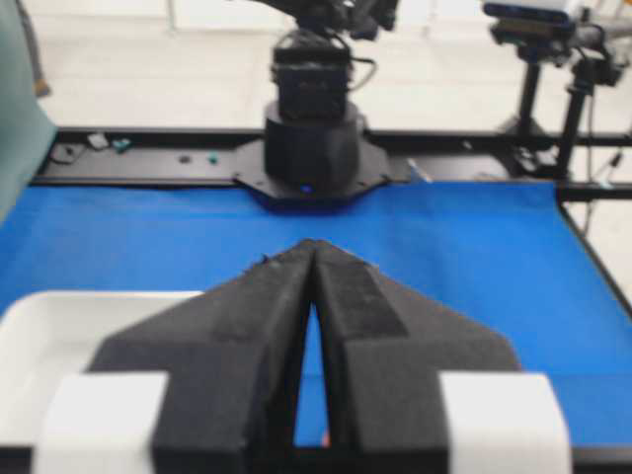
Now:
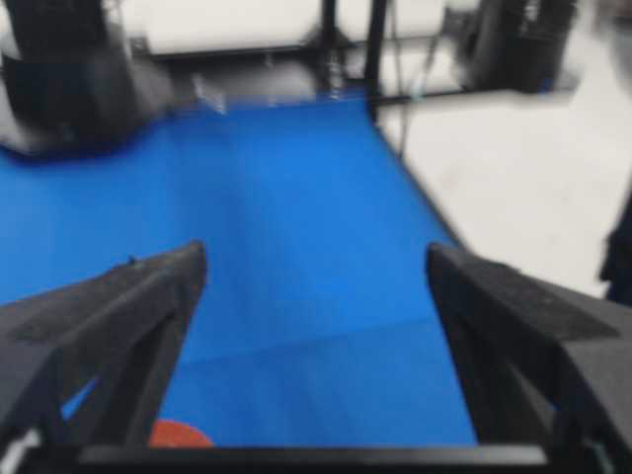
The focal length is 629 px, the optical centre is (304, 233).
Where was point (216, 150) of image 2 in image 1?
[422, 212]
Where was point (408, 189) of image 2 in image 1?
[591, 262]
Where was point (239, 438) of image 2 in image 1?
hidden
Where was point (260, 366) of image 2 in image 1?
hidden
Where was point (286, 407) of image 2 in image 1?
hidden
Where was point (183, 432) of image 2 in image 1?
hidden
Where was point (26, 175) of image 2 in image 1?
[272, 213]
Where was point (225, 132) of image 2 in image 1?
[430, 198]
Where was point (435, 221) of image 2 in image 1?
[616, 292]
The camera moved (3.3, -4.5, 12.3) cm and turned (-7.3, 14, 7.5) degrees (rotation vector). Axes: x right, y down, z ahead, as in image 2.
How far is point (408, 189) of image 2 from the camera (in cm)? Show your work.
Same point in image 1: (591, 262)
Lens distortion: small
Corrected for the turn = (591, 262) rotated by (7.3, -14, -7.5) degrees = (418, 157)
Parallax in y = 157 − 189 = -32 px
Pixels from centre = 157 − 233 = -76 px
Depth = (focal length × move down − pixels from centre × move ahead) ÷ parallax = (629 × (-4.5) − (-76) × 12.3) ÷ (-32) = (-2830.5 − (-934.8)) ÷ (-32) = -1895.7 ÷ (-32) = 59.2 cm
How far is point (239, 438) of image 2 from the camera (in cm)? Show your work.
Same point in image 1: hidden, so can't triangulate
Depth ≈ 38.9 cm
